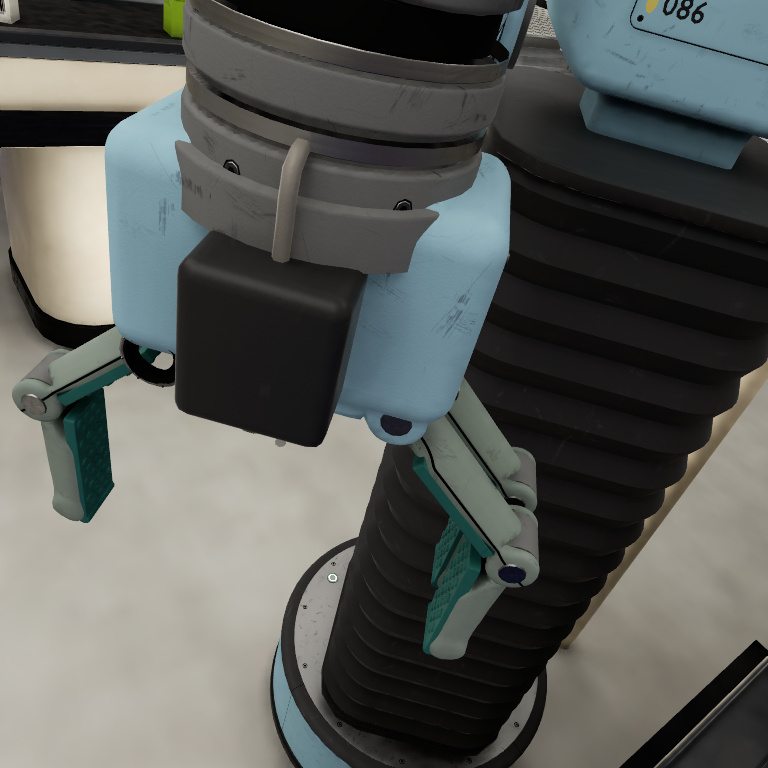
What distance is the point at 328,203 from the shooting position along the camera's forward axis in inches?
4.62

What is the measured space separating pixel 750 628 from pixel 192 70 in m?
1.999

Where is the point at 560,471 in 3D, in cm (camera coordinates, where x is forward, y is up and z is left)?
(67.1, -9.0, -18.2)

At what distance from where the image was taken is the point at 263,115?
11.2 centimetres

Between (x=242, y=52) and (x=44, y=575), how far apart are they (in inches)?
60.96

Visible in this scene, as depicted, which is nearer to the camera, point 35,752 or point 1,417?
point 35,752

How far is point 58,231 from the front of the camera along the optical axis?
1.754 meters

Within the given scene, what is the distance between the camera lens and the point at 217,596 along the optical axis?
4.762 feet

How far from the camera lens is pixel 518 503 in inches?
7.90

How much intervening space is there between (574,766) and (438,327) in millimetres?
1482

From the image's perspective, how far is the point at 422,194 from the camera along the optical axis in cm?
12.2

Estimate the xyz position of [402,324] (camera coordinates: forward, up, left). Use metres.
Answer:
(0.136, 0.012, -0.004)

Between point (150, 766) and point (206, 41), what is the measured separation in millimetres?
1348

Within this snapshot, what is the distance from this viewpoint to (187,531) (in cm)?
156.6

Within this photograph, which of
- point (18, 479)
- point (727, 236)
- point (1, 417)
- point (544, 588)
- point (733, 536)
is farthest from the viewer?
point (733, 536)

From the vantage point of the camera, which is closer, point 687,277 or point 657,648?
point 687,277

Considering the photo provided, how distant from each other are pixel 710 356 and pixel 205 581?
1.232 meters

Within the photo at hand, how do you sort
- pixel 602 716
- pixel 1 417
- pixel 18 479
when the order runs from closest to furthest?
pixel 602 716 → pixel 18 479 → pixel 1 417

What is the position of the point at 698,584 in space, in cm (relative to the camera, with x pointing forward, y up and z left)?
(178.8, -55.0, -86.3)

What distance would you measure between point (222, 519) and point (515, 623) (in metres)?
0.960

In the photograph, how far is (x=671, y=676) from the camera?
1543 mm

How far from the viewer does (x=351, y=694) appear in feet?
3.317
